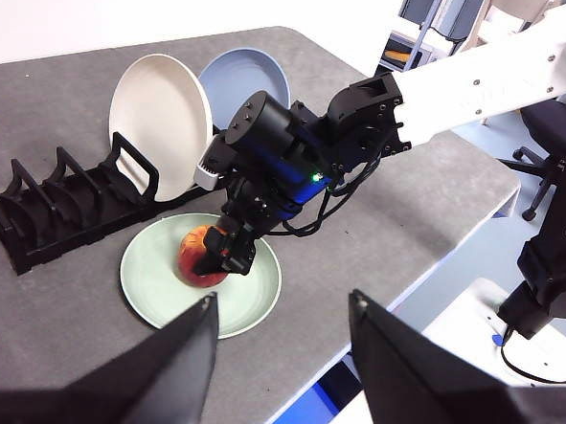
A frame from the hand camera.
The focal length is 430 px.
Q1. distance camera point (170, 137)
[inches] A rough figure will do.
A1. Estimated at 25 inches.

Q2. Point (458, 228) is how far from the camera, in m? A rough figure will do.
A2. I'd say 0.78 metres.

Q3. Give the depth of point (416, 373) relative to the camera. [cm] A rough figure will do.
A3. Around 8 centimetres.

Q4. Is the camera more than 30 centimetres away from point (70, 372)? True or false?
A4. true

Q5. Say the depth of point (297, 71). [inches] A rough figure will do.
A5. The camera is 42 inches from point (297, 71).

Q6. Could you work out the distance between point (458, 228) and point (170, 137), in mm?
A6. Just about 517 millimetres.

